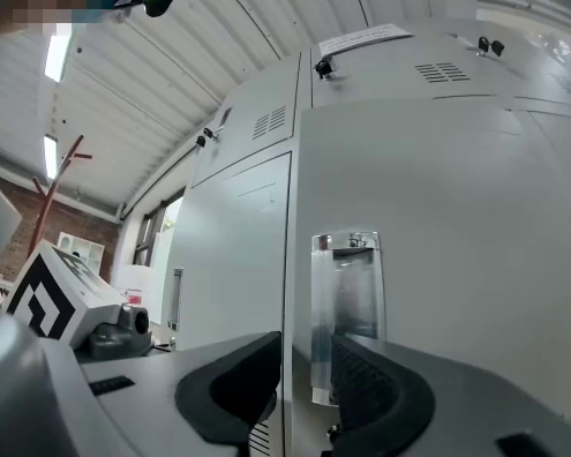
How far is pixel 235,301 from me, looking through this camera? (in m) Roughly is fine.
Around 0.19 m.
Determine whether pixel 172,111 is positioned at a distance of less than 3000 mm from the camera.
Yes.
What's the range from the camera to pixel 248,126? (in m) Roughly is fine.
Around 0.33 m.
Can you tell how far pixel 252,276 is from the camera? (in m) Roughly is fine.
Around 0.19 m.
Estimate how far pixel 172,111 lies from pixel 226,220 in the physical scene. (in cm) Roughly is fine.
Around 219 cm.
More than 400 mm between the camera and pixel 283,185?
No.
